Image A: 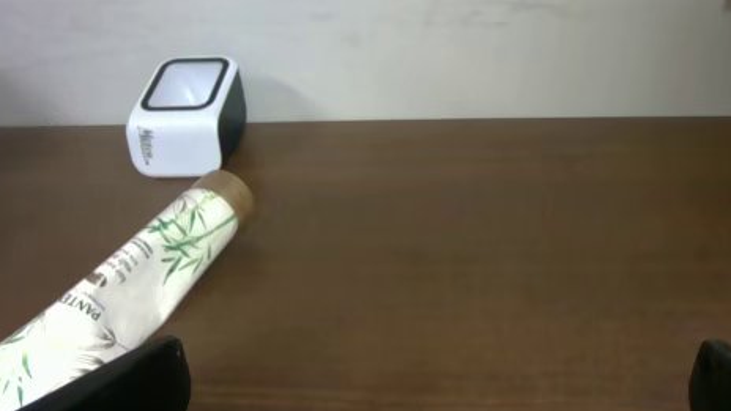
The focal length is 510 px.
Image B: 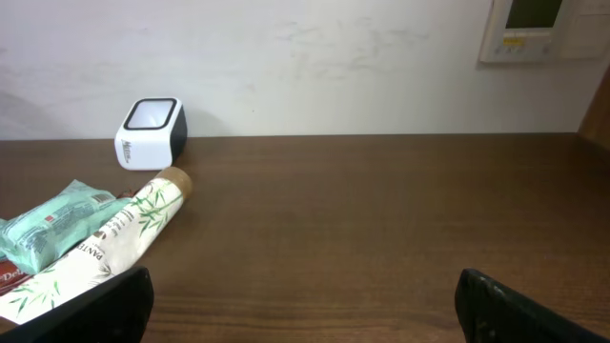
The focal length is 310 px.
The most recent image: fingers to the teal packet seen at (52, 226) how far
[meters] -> roughly 0.313 m
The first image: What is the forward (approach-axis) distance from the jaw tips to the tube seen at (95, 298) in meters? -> The tube seen at (95, 298) is 0.162 m ahead.
